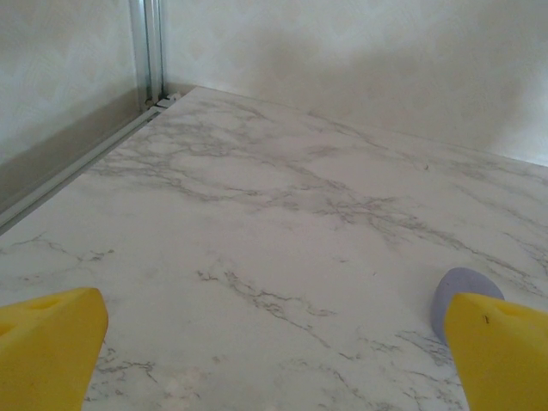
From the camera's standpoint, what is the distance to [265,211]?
298 millimetres

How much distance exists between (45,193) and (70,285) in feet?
0.397

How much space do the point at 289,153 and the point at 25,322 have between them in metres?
0.332

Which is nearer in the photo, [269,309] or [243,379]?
[243,379]

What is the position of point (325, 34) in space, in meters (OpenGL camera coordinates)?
(0.066, 0.217, -0.424)

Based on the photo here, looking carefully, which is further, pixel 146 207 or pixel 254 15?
pixel 254 15

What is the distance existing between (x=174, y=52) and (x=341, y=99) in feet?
0.824

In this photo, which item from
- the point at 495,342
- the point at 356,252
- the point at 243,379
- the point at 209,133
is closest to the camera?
the point at 495,342

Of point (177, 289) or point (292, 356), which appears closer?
point (292, 356)

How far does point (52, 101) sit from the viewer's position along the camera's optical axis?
1.141 ft

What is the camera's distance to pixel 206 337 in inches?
7.85

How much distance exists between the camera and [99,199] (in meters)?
0.279

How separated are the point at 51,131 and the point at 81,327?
0.348 m

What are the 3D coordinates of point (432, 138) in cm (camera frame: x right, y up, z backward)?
(22.2, 9.5, -47.0)

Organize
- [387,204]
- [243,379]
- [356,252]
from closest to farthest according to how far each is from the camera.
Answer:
[243,379], [356,252], [387,204]

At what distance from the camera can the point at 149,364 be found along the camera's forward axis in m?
0.182

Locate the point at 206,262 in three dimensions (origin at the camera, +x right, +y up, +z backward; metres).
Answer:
(-0.049, -0.041, -0.244)

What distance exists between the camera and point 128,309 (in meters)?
0.206

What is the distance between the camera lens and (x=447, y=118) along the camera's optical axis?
44.9 cm

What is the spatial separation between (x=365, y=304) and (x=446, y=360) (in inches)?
2.30

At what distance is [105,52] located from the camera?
1.331ft

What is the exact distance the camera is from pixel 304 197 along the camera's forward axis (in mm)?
323

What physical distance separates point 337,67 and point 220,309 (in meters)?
0.359
